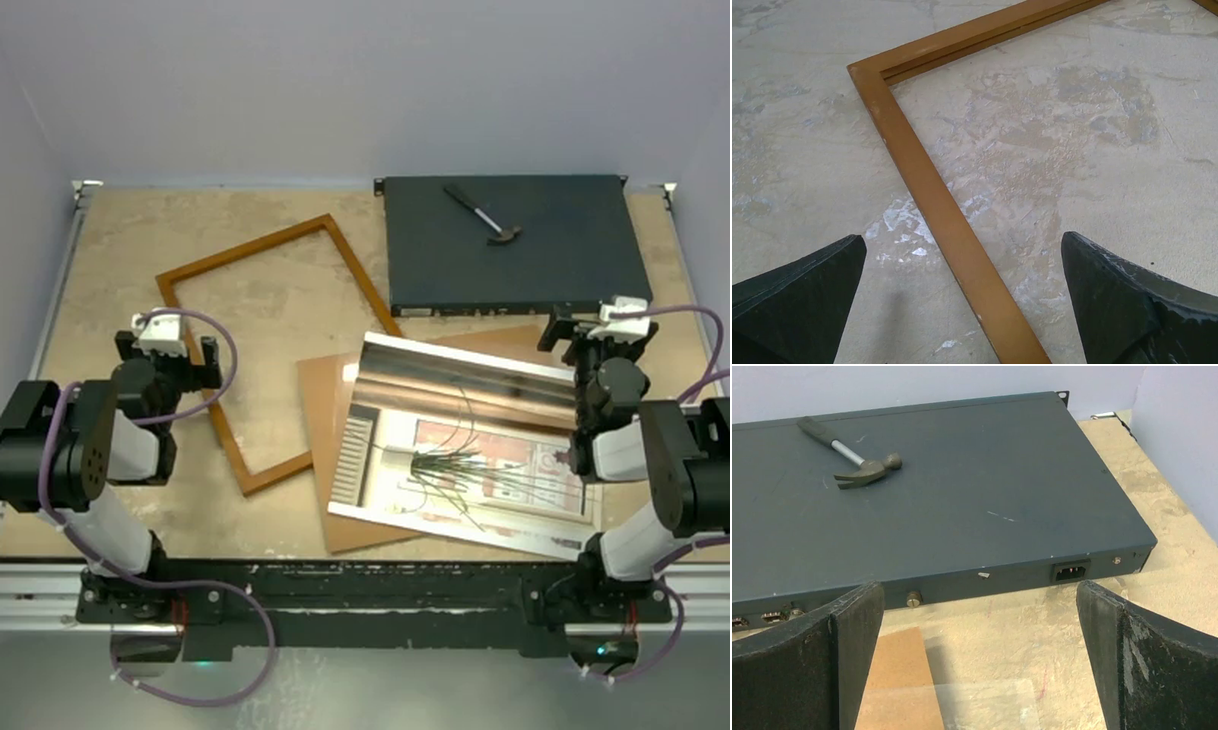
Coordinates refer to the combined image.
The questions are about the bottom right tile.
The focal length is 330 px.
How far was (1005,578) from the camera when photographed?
26.6cm

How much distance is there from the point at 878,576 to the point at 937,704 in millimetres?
101

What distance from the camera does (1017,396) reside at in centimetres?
43.9

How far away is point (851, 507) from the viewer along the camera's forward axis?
30.7 centimetres

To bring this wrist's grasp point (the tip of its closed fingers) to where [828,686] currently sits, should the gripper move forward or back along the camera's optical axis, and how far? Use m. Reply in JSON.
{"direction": "back", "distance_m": 0.053}

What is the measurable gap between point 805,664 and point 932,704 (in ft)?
0.494

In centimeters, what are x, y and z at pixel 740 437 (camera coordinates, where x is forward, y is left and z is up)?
(40.6, 28.5, 13.4)

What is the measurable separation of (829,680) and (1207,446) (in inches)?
15.67

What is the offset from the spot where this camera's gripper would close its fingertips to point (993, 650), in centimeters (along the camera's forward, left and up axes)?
(10.0, -1.2, -6.1)

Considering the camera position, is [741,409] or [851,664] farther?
[741,409]

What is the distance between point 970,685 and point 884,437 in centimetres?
29.3

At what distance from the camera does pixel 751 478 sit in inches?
13.69

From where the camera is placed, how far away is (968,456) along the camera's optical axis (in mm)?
352

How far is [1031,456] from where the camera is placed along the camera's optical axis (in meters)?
0.345

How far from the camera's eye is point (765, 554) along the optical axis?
0.273 meters

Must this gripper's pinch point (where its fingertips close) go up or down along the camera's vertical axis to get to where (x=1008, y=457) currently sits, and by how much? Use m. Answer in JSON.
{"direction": "up", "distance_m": 0.113}

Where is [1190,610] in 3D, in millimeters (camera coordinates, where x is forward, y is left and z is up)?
(265, -178, -51)

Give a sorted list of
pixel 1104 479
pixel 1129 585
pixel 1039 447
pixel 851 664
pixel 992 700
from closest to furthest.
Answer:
1. pixel 851 664
2. pixel 992 700
3. pixel 1129 585
4. pixel 1104 479
5. pixel 1039 447

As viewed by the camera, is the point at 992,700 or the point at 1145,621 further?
the point at 992,700

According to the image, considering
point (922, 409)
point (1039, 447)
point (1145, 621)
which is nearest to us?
point (1145, 621)

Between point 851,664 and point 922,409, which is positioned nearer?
point 851,664

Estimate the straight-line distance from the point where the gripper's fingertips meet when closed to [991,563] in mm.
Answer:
105

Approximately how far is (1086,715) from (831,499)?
0.282m

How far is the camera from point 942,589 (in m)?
0.265

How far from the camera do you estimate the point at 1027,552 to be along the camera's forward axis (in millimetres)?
259

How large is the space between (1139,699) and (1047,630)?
17.0 centimetres

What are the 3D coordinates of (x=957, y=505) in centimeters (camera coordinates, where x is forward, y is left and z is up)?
(30.0, 1.5, 3.9)
